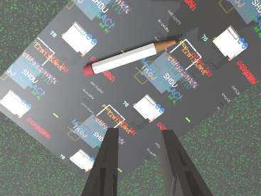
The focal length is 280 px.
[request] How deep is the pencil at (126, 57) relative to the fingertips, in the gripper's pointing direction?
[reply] 120 millimeters
